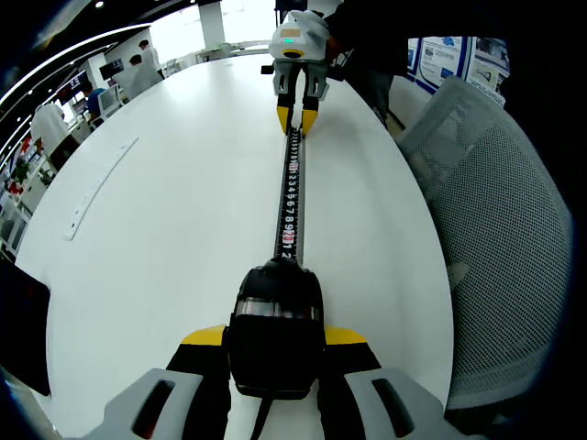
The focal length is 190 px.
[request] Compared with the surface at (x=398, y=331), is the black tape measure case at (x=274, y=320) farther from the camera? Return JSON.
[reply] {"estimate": false}
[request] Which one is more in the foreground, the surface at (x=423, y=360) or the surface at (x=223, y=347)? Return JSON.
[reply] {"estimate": "surface at (x=223, y=347)"}
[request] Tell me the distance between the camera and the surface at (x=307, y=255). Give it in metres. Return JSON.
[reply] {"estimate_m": 0.184}
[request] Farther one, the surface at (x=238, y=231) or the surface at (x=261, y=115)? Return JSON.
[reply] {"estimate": "surface at (x=261, y=115)"}
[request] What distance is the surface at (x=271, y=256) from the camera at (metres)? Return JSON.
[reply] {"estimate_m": 0.185}
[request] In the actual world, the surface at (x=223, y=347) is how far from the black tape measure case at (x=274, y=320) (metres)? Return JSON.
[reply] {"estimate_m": 0.028}
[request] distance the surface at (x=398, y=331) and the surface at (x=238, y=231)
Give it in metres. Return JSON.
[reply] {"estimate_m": 0.189}
